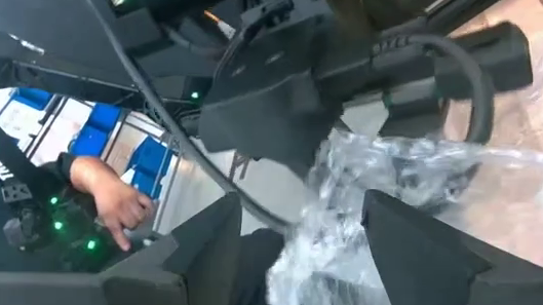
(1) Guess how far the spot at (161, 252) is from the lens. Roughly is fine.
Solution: 65 millimeters
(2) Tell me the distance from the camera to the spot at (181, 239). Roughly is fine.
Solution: 70 millimeters
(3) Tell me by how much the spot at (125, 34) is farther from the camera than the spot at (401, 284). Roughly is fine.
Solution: 91 millimeters
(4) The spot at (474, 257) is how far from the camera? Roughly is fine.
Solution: 63 millimeters
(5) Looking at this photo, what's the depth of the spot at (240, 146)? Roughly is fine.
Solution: 149 millimeters
